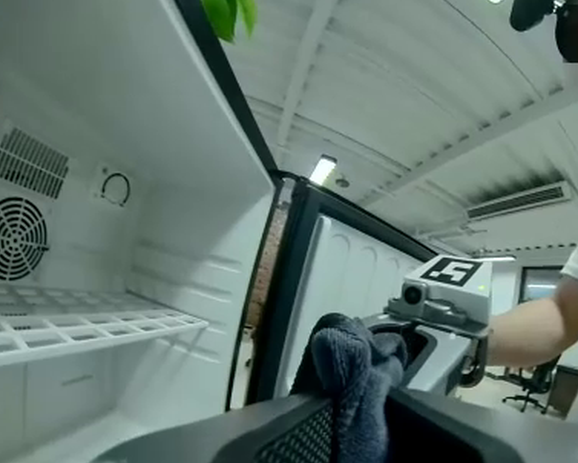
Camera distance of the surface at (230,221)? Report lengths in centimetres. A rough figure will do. ~32 cm
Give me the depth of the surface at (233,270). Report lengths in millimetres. ~303 mm
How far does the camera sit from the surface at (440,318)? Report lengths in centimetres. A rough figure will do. ~16 cm
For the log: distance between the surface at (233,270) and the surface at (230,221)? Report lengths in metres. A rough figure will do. ~0.07 m
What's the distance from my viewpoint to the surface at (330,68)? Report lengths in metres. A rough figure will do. ~1.90 m
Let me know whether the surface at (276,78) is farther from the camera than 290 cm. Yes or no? No
